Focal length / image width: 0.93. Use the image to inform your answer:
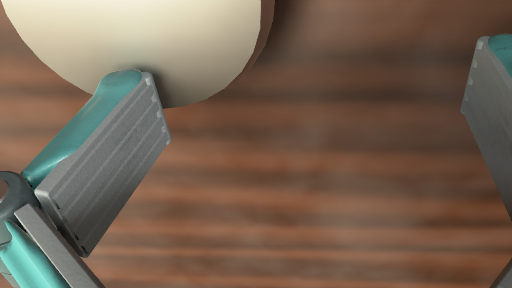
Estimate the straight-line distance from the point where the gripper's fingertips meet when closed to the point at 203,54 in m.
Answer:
0.03

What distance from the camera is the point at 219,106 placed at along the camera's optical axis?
0.549 feet

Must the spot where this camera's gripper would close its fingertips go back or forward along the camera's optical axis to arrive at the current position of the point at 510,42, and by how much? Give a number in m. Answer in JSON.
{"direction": "back", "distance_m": 0.019}

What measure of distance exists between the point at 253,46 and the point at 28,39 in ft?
0.19

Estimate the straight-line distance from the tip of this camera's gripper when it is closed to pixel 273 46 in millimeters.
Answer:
20

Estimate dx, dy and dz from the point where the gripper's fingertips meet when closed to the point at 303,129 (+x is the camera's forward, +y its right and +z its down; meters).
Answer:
(0.037, 0.006, 0.012)

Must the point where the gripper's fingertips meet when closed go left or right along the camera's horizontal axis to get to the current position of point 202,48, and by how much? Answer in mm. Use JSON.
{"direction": "left", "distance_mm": 25}

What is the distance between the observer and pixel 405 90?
15.7cm

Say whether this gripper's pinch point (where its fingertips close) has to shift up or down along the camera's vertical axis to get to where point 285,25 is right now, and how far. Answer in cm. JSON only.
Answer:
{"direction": "up", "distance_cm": 1.9}

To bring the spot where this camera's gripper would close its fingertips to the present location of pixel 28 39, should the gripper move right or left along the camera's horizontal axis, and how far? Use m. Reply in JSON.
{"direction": "left", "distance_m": 0.070}

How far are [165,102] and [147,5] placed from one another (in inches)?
1.19

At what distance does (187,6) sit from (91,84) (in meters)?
0.04

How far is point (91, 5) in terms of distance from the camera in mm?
116

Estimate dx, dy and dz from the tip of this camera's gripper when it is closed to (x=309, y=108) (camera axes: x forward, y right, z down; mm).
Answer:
(30, 8, 5)

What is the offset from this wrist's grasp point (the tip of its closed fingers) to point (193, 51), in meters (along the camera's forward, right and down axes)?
(-0.012, -0.027, -0.007)

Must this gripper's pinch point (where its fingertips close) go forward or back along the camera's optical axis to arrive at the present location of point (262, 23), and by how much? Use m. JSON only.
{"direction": "back", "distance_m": 0.018}

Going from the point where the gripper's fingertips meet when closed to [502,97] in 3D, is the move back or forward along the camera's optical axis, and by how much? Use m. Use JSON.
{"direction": "back", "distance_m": 0.027}

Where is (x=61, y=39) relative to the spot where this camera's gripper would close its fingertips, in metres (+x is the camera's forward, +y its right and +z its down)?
(-0.011, -0.061, -0.010)

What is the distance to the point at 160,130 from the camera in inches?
5.31

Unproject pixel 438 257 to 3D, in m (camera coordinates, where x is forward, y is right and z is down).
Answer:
(0.224, 0.086, 0.053)
